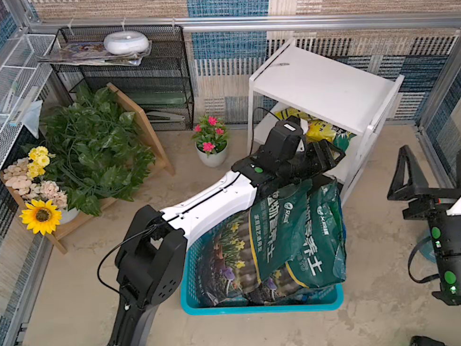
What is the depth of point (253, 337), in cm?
81.5
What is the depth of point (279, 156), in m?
0.680
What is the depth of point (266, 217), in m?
0.794
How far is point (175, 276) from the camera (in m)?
0.535
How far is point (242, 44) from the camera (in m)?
1.034
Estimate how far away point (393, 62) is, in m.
1.089
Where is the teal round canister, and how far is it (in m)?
(424, 243), 0.528 m
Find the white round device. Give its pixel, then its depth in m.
(119, 41), 0.885 m
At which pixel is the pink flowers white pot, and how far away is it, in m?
(211, 139), 1.008 m
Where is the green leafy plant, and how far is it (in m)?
(95, 148), 0.862 m
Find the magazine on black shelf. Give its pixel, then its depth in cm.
(91, 54), 90.6 cm
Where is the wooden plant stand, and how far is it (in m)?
(160, 158), 1.025 m
